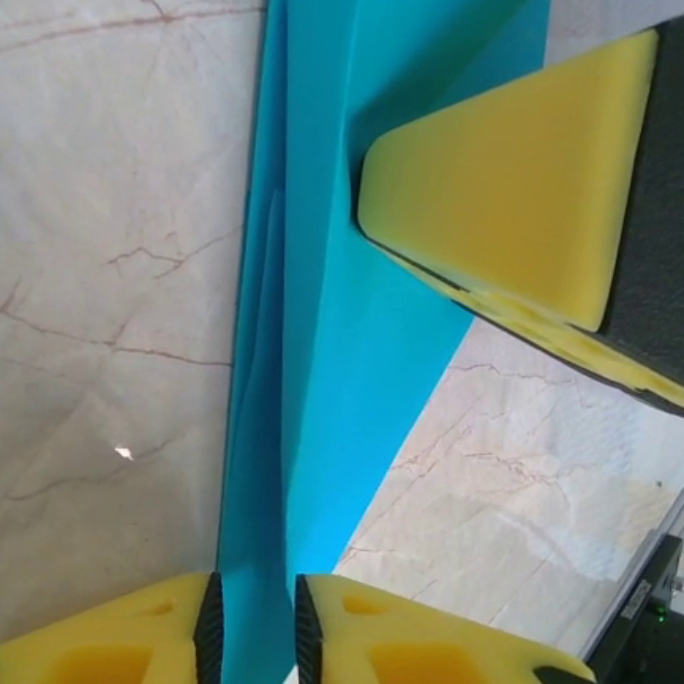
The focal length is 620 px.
TCP line-up move for the blue paper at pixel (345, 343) (inches; count right and down as positive)	[0.6, -1.1]
fingertip plane to the blue paper (inches)	1.3
